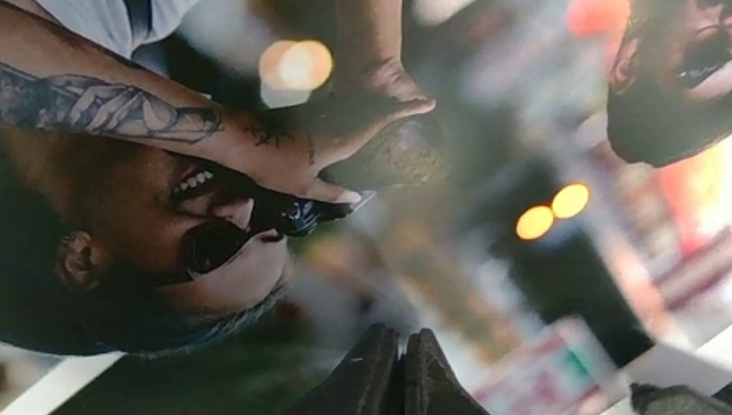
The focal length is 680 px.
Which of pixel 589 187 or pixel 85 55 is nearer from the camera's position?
pixel 85 55

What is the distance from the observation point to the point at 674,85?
0.432 ft

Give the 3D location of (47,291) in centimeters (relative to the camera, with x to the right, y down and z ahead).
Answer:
(-5.3, 1.4, 11.9)

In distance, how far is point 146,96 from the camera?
0.102 meters

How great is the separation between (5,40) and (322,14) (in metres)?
0.042

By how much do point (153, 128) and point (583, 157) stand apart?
0.082m

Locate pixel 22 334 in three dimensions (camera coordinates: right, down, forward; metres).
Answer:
(-0.059, 0.022, 0.122)

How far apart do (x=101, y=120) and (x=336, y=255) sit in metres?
0.050

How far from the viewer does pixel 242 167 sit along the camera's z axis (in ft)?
0.378

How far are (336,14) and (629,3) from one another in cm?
5.3

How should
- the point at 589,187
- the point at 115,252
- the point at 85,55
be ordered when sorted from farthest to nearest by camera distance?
the point at 589,187, the point at 115,252, the point at 85,55

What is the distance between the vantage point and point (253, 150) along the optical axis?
11.4 centimetres

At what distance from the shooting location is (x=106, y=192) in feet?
0.367

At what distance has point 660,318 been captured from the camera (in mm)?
179

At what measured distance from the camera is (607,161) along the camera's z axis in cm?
13.9

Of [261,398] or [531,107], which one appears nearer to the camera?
[531,107]

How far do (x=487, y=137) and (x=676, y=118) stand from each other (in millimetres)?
43

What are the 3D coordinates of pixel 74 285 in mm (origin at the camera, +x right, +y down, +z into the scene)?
(-49, 13, 119)

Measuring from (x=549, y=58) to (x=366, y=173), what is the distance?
1.50 inches

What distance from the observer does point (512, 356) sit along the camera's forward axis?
16.9 cm

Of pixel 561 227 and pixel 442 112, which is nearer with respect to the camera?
pixel 442 112

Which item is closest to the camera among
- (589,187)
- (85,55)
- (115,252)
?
(85,55)

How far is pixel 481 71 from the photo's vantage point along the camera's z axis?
11.8 centimetres
